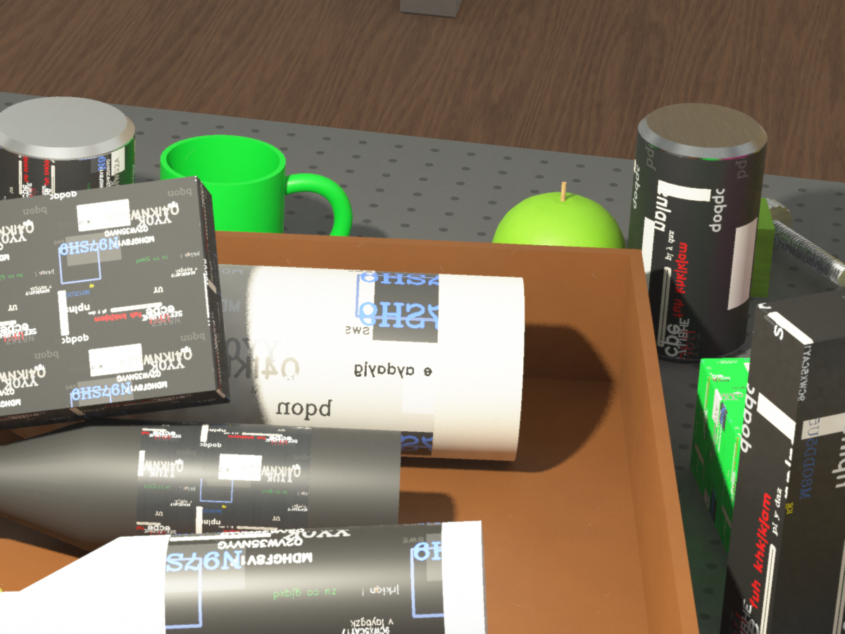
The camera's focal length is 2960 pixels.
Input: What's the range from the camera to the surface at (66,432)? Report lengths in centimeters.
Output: 132 cm
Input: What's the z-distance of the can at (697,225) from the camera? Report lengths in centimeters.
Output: 150 cm
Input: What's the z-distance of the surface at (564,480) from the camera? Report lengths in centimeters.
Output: 142 cm
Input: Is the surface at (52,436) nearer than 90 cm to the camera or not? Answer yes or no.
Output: no
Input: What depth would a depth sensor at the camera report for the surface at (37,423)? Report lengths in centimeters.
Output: 133 cm
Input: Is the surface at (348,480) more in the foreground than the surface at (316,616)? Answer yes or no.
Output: no
